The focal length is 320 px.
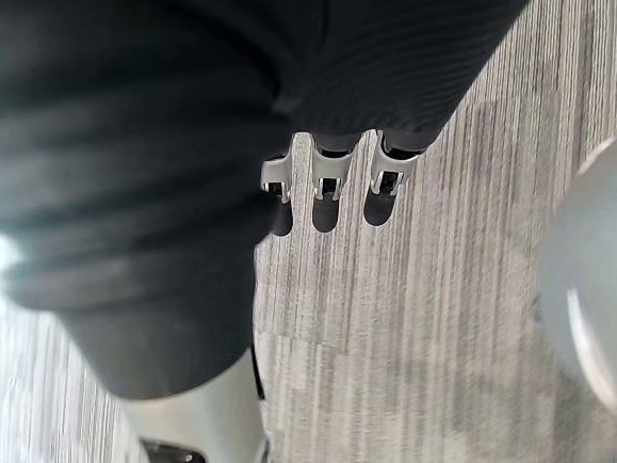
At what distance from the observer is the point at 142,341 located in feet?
0.174

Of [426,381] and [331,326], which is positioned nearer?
[426,381]

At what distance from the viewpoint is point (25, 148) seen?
4.0 centimetres

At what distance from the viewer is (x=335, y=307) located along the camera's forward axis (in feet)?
2.077

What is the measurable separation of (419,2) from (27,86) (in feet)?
0.199

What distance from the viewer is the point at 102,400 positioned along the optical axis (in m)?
1.094

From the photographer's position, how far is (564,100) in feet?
1.544

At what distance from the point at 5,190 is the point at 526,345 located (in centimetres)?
57.3

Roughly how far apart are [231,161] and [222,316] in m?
0.028

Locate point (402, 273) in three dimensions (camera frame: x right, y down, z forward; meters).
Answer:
(0.165, 0.075, 0.566)

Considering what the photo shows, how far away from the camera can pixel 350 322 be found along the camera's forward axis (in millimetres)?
614

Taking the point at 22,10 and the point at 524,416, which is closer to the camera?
the point at 22,10

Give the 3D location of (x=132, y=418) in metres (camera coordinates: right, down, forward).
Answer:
(-0.033, 0.035, 0.058)

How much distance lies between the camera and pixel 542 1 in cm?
49.5

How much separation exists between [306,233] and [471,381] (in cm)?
39.3

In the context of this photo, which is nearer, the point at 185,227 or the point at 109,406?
the point at 185,227

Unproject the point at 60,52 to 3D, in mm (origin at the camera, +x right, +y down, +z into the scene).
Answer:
(-28, -20, 36)

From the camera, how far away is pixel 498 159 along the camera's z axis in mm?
504

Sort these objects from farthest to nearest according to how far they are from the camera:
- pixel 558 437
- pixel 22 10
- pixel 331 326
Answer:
pixel 331 326, pixel 558 437, pixel 22 10

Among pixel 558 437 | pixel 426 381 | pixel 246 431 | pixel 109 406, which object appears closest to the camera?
pixel 246 431

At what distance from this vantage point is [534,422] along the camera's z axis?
0.445 m

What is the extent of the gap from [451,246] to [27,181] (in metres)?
0.555

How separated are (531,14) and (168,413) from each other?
26.47 inches
